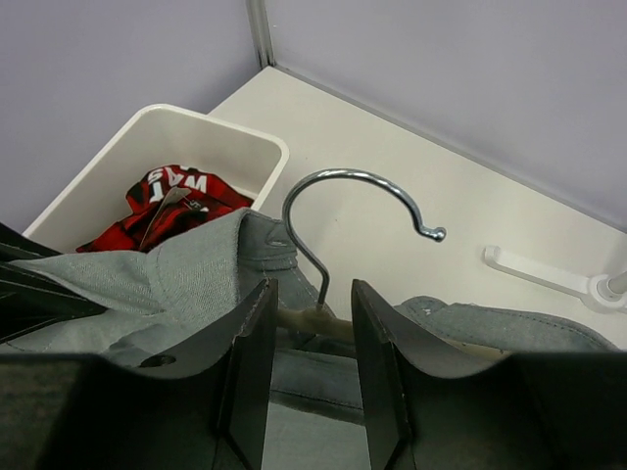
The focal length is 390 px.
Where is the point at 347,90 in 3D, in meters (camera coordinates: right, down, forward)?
(0.067, -0.336, 0.865)

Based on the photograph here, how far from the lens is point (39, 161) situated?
648 mm

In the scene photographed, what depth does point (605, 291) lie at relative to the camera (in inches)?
22.81

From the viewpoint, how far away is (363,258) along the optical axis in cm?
66.1

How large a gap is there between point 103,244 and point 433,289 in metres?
0.503

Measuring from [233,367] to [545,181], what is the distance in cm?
79.6

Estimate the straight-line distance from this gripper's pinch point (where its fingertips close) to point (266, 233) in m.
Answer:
0.058

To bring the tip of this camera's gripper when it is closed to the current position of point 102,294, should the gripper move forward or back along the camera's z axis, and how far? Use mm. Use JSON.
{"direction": "forward", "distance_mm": 19}

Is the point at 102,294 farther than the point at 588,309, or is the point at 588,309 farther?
the point at 588,309

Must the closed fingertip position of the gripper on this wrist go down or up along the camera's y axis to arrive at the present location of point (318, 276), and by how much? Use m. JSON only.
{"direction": "down", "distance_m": 0.044}

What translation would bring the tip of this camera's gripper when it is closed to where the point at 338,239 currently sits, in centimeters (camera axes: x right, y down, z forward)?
(3.9, -1.9, 53.2)

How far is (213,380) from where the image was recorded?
0.062 meters

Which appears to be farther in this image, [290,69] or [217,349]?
[290,69]

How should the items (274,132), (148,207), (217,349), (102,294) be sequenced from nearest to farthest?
1. (217,349)
2. (102,294)
3. (148,207)
4. (274,132)

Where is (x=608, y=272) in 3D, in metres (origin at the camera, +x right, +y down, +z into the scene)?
(0.486, 0.056, 0.632)

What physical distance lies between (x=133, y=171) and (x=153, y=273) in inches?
21.33

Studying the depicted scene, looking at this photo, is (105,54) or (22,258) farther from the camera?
(105,54)

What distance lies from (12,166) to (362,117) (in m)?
0.654

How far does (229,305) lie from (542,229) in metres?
0.684

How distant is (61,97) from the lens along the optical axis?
62.2 centimetres

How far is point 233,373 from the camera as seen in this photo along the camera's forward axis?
0.244ft

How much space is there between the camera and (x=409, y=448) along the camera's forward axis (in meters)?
0.067

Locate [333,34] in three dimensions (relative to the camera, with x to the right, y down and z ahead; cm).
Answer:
(3.3, -41.8, 77.8)

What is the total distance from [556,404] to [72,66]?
30.39 inches

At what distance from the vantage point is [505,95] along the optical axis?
0.648 metres

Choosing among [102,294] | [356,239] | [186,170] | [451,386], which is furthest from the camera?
[356,239]

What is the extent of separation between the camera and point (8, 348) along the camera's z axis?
199 millimetres
